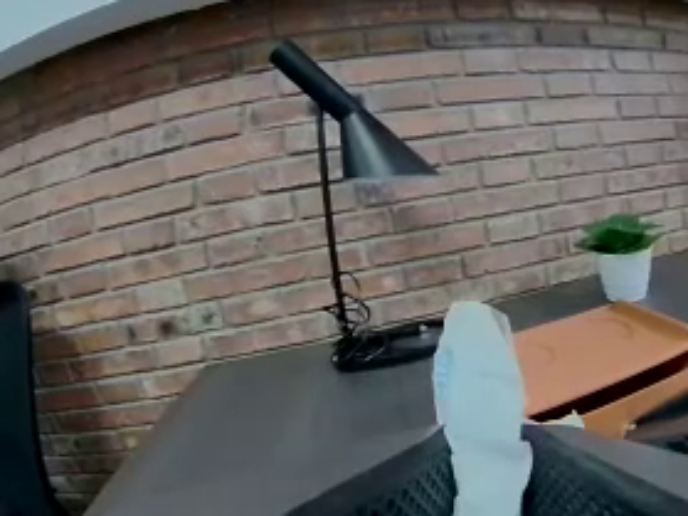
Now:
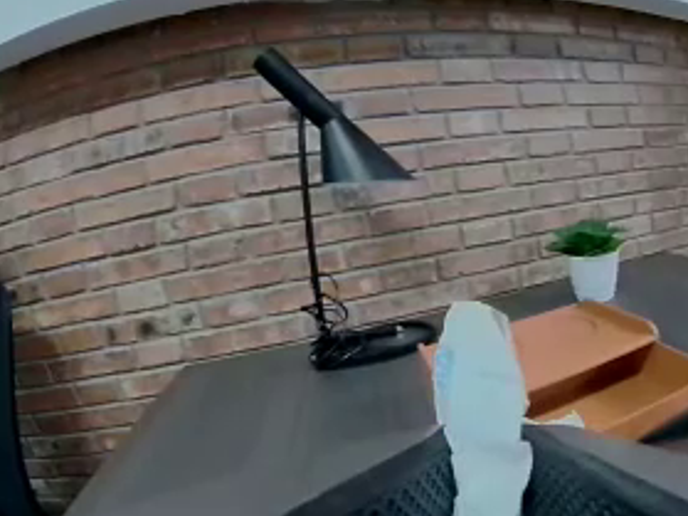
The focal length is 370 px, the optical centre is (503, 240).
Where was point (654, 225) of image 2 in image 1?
[685, 221]
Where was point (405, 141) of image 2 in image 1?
[428, 135]
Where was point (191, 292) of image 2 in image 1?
[211, 291]
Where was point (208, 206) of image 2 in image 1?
[227, 203]
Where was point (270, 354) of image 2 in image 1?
[291, 353]
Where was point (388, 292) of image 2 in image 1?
[412, 290]
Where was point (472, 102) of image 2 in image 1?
[497, 93]
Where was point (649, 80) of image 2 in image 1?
[680, 69]
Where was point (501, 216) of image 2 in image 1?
[528, 211]
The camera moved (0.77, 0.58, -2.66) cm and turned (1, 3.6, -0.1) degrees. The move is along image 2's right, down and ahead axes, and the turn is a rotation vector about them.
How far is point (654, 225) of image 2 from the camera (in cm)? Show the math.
Match in image 1: (685, 221)
Lens distortion: too large to triangulate
Depth by eye ≈ 101.9 cm
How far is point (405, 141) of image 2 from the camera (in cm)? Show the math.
Match in image 1: (428, 135)
Lens distortion: small
Without the rotation = (428, 135) rotated by (-1, -3.6, 0.1) degrees = (404, 140)
Parallax in x = 404 - 405 = -1 px, too small to triangulate
Depth by eye ≈ 74.4 cm
